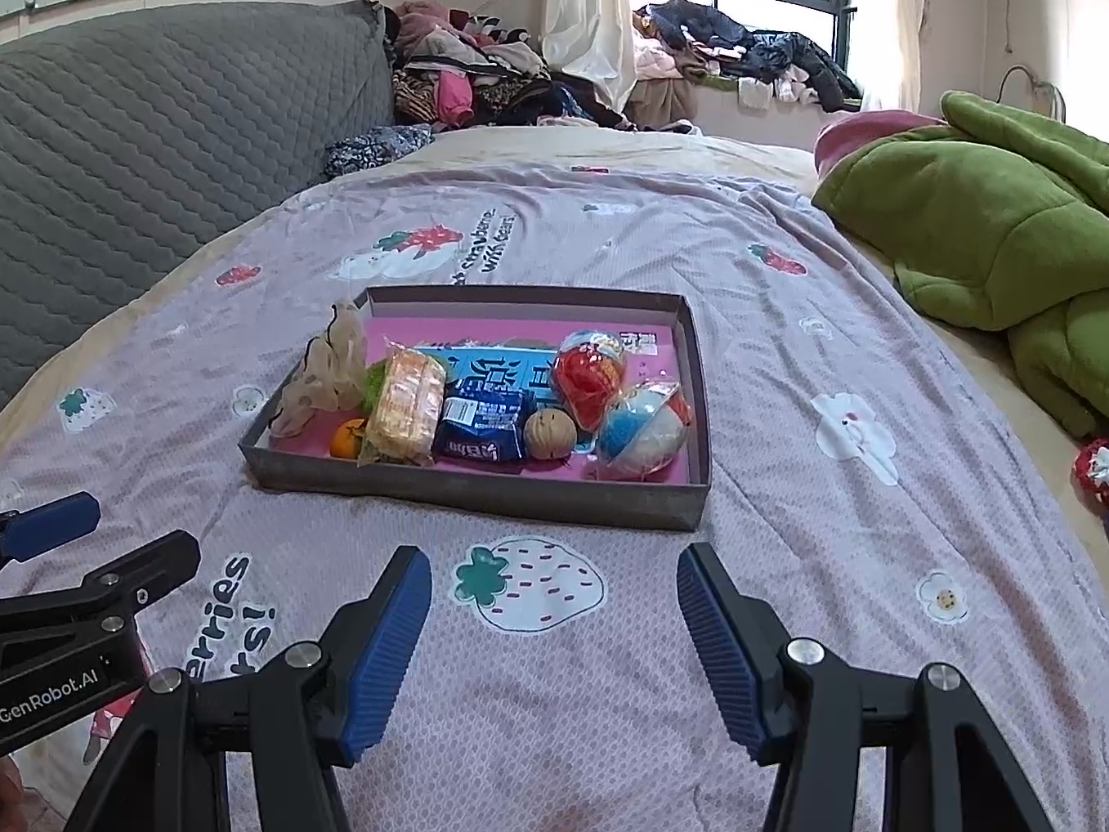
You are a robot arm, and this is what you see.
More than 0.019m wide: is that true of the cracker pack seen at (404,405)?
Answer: Yes
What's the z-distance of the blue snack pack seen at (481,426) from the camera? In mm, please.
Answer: About 302mm from the camera.
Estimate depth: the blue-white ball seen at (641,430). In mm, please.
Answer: About 265mm from the camera.
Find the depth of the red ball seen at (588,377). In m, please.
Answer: Roughly 0.308m.
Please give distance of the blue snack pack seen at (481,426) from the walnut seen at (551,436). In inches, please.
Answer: That's roughly 1.7in.
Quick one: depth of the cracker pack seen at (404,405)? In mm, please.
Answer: 281mm, roughly.
